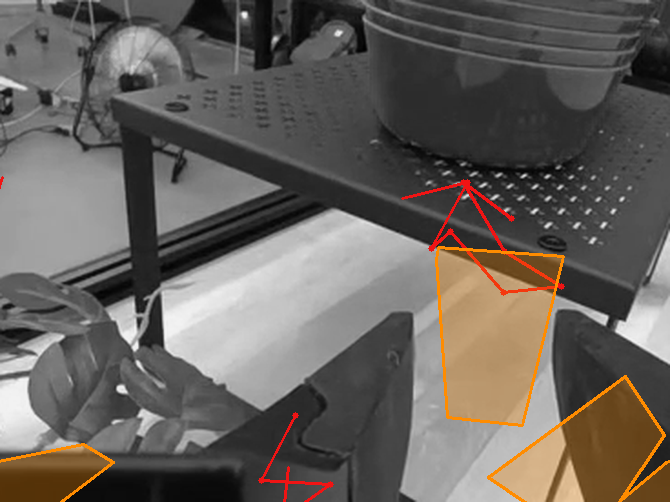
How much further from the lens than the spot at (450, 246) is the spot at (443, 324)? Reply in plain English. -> Just about 19.9 centimeters.
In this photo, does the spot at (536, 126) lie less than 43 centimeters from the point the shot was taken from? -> Yes.
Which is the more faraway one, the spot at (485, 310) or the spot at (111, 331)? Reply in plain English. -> the spot at (485, 310)
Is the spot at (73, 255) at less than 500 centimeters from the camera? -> Yes.
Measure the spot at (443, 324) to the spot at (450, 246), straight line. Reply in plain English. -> approx 20.8 centimeters
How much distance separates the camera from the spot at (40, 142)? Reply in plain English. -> It's roughly 284.5 centimeters from the lens.
